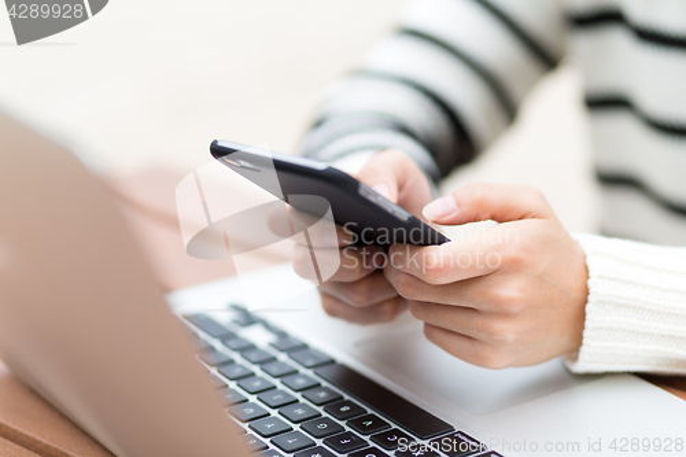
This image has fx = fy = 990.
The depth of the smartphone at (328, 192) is 18.1 inches.
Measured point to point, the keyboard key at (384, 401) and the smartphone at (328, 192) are 5.2 inches apart.
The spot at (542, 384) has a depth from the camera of 21.6 inches.
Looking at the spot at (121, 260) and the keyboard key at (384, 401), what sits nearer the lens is the spot at (121, 260).
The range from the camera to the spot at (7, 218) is 15.7 inches.
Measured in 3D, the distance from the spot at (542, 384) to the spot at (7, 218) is 11.9 inches.
